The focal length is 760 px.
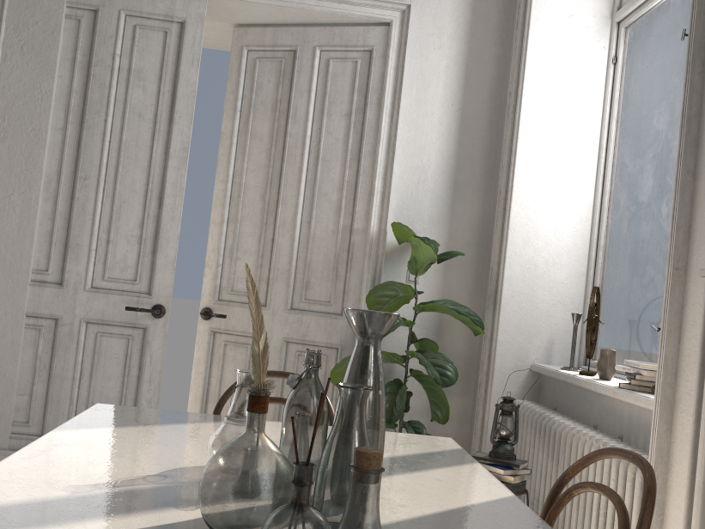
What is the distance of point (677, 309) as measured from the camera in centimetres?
222

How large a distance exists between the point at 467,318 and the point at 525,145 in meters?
1.01

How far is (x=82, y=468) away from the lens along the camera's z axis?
5.06ft

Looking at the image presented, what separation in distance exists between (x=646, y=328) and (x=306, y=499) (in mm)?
2824

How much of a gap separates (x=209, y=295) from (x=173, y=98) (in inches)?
47.5

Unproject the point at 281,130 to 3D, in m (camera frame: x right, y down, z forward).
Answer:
(-0.44, -0.82, 4.67)

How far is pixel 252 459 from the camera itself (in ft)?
3.89

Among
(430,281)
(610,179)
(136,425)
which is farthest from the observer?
(430,281)

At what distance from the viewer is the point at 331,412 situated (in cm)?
242

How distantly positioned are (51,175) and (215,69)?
40544mm

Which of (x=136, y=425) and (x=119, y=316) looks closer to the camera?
(x=136, y=425)

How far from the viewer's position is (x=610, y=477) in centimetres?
280

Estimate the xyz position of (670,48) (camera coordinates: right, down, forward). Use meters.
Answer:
(1.50, -1.02, 3.59)

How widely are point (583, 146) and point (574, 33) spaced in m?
0.63

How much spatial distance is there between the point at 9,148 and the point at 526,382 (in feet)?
10.3

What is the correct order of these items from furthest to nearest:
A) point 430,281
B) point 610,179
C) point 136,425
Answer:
point 430,281 > point 610,179 > point 136,425

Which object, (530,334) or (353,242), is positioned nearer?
(530,334)

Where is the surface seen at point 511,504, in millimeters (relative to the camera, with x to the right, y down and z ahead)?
(342, 517, 1642)

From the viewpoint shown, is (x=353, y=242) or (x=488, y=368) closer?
(x=488, y=368)

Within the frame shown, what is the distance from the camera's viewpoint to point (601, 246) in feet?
13.4

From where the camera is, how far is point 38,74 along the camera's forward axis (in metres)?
4.29

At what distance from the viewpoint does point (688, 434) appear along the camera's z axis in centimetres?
212

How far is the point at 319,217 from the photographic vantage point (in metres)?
4.56
